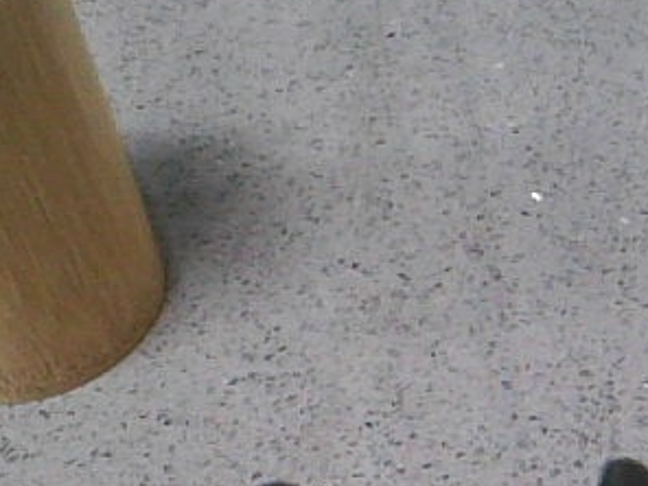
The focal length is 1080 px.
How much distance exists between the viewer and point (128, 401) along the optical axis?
33.2 centimetres

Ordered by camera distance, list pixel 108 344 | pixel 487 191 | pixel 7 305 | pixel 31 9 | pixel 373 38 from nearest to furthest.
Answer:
pixel 31 9, pixel 7 305, pixel 108 344, pixel 487 191, pixel 373 38

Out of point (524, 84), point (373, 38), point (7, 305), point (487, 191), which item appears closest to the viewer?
point (7, 305)

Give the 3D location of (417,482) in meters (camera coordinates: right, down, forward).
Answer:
(0.026, 0.068, 0.302)

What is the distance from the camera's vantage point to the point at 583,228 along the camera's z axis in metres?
0.358

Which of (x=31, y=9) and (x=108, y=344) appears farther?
(x=108, y=344)

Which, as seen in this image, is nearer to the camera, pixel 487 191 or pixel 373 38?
pixel 487 191

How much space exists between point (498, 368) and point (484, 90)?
0.131m

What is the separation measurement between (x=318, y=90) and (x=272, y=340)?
0.121 meters

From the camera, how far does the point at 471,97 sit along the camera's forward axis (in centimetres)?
40.9

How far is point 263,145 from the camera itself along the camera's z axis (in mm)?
404

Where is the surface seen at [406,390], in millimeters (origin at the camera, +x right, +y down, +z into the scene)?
(25, 45, 323)

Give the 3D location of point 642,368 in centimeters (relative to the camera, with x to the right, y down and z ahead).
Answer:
(9.6, 3.8, 31.7)

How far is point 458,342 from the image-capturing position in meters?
0.332

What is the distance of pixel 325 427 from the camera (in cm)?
31.8

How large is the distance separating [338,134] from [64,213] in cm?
13.7

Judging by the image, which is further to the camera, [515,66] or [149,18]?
[149,18]

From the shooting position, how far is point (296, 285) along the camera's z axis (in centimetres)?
35.6

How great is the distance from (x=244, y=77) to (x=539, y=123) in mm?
119

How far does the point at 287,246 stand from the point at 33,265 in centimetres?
9.7

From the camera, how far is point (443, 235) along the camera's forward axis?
1.192 feet

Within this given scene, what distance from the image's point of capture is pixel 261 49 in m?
0.443
